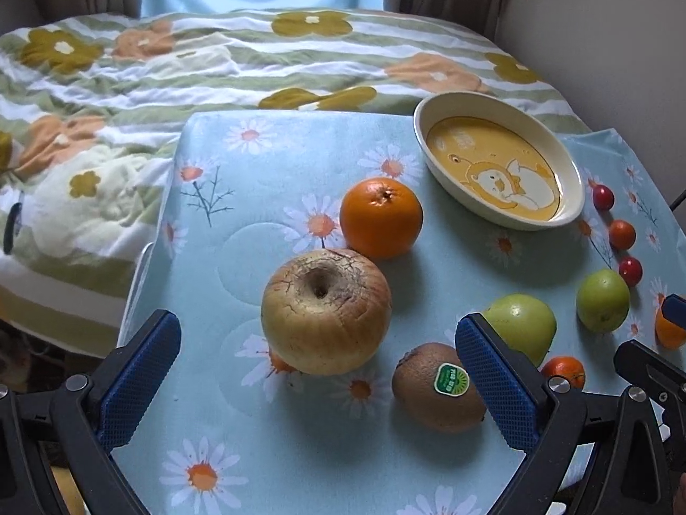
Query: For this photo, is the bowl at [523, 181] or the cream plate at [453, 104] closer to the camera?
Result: The bowl.
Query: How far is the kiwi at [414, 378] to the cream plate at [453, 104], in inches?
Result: About 11.9 inches.
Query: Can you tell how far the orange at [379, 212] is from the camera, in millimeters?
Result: About 210 millimeters.
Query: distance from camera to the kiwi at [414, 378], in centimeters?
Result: About 15.9 centimeters.
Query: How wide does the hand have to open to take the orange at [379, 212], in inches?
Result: About 2.3 inches.
